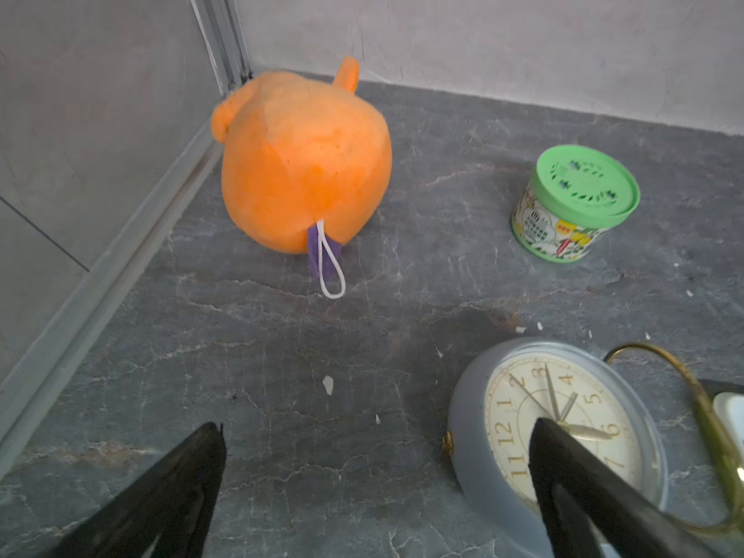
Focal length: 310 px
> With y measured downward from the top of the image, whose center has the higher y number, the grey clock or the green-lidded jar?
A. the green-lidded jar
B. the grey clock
B
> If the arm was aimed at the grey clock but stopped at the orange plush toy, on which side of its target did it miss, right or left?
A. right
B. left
B
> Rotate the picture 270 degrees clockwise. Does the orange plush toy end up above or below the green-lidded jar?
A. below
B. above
A
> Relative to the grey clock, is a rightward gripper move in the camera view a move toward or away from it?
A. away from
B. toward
B
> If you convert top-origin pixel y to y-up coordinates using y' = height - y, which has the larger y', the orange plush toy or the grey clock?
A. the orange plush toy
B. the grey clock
A
